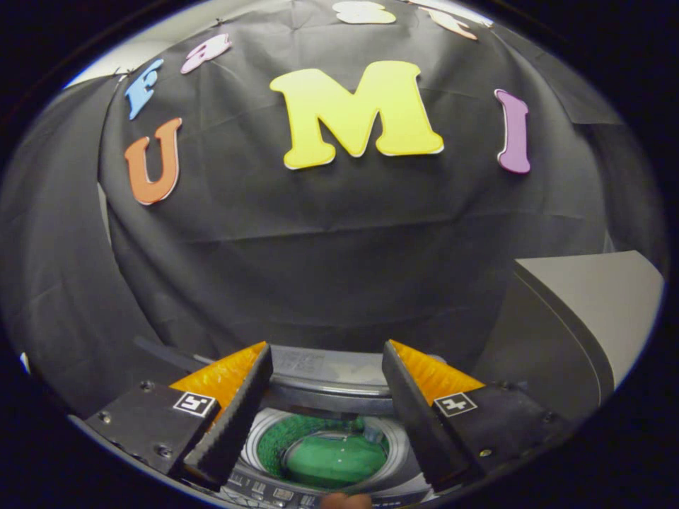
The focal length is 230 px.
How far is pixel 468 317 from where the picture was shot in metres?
0.41

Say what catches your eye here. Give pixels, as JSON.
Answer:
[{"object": "grey slanted panel", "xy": [587, 311]}, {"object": "washing machine", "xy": [325, 385]}]

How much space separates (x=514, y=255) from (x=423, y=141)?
30.5cm

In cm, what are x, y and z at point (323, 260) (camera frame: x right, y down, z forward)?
(-2.7, 1.2, 38.6)

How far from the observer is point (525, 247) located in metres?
0.35

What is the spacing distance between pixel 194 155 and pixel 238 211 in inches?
6.82

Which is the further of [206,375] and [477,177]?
[477,177]

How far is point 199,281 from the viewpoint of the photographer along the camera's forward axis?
1.454ft

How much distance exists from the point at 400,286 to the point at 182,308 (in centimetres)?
53.8

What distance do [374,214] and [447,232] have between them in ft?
0.42

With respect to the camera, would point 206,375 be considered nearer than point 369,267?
Yes

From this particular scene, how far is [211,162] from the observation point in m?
0.34

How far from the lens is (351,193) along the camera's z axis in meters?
0.34

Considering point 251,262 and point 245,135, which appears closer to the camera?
point 245,135

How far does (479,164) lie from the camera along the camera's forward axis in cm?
30.1

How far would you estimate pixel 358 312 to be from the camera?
415 millimetres

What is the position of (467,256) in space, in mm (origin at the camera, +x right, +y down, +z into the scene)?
(229, 4, 363)

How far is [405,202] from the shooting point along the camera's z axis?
0.34 metres
